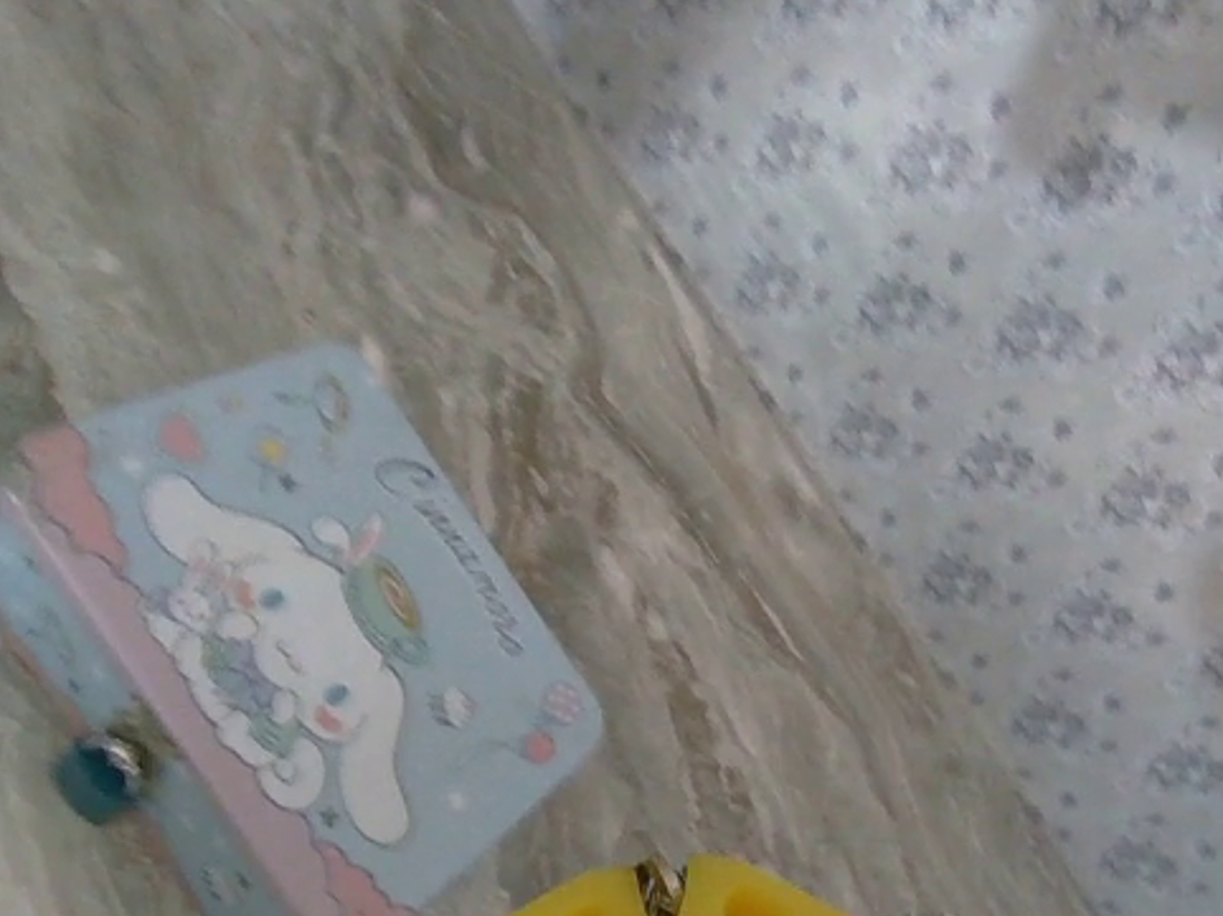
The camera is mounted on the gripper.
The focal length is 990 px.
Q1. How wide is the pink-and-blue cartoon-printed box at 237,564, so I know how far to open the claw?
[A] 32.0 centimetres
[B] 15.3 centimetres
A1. B

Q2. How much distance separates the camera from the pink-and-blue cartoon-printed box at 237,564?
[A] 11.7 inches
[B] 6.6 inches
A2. A

